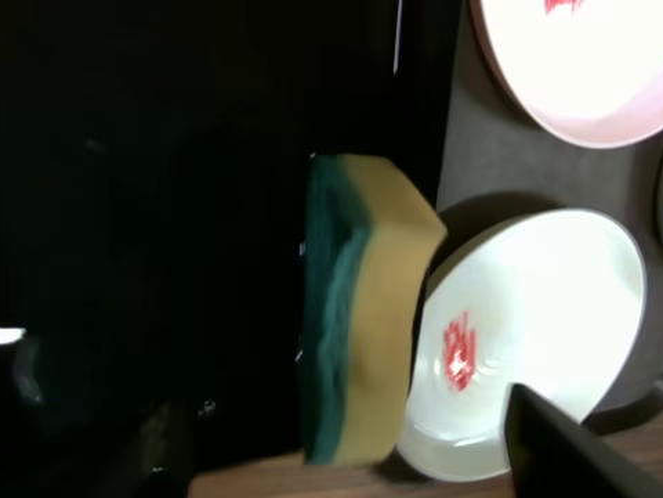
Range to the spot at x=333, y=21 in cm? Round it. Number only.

18

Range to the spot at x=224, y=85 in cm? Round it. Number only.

17

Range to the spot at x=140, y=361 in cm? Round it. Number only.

20

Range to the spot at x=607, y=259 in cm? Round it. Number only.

27

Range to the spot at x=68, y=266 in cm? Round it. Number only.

18

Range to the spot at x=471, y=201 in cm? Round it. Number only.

23

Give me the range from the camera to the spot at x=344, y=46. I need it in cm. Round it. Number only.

18

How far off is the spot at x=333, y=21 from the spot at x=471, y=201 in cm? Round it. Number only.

11

